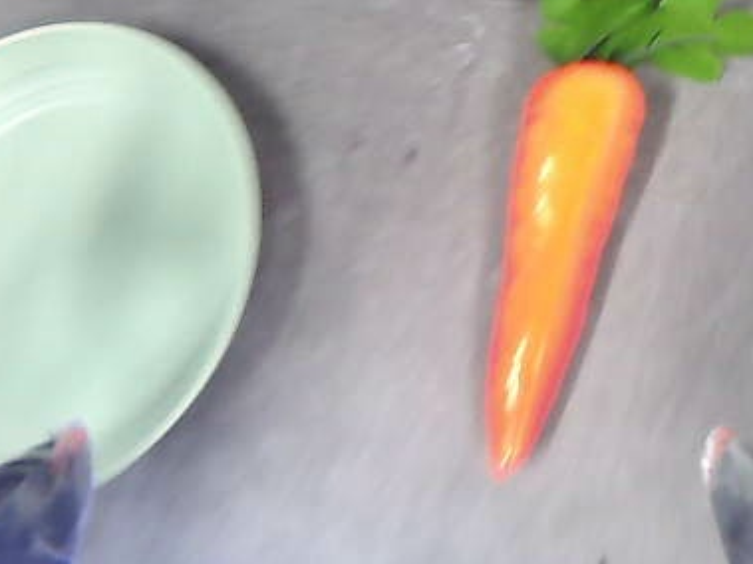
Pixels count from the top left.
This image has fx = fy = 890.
**Horizontal alignment with the green plate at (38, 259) requires moving which way, left or right?**
Left

**Shift the hand to face the carrot: how much over and up or down?**
Right by 6.0 cm, up by 1.9 cm

**From the tips of the fingers, how far forward along the approach axis is the carrot?**
18.4 cm

**How far is the green plate from where the picture was taken?**
38.6 cm

